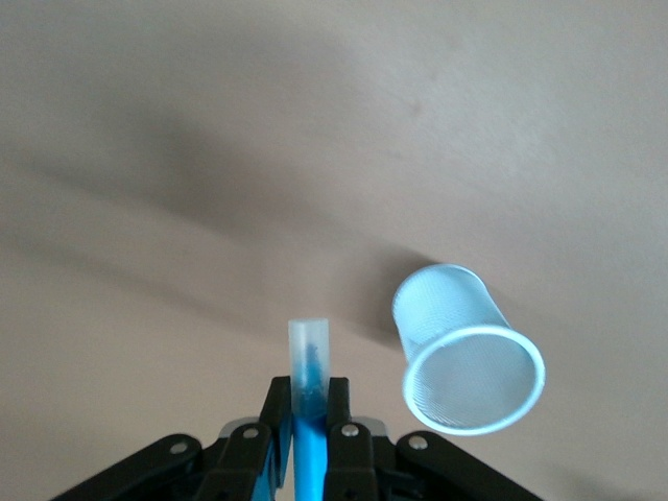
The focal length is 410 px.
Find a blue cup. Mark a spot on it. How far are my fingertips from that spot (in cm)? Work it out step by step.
Where the fingertips would meet: pixel (310, 399), depth ≈ 16.4 cm
Blue cup: pixel (474, 378), depth ≈ 30.1 cm
Ahead = object depth - fingertip depth = 30.1 - 16.4 = 13.7 cm
Right of the fingertips ≈ 11.4 cm
Down from the fingertips ≈ 3.5 cm
Distance = √(ahead² + right² + down²) = √(13.7² + 11.4² + 3.5²) = 18.2 cm
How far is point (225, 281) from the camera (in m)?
0.331
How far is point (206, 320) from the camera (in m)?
0.347
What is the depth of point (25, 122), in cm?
27.9
